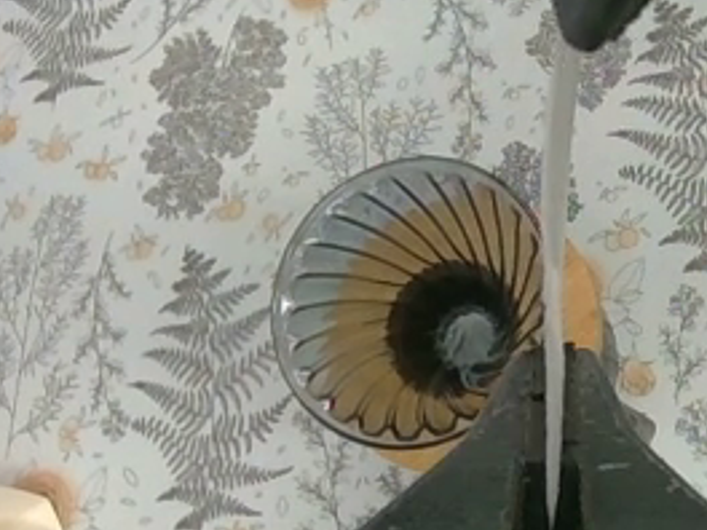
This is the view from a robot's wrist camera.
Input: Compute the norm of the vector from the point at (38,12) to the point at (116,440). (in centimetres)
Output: 28.9 cm
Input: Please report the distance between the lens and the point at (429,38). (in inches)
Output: 23.7 in
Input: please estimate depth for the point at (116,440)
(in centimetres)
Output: 61.4 cm
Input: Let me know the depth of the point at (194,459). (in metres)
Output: 0.592 m
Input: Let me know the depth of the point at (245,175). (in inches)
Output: 24.7 in
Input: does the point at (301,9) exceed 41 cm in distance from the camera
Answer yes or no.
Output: yes
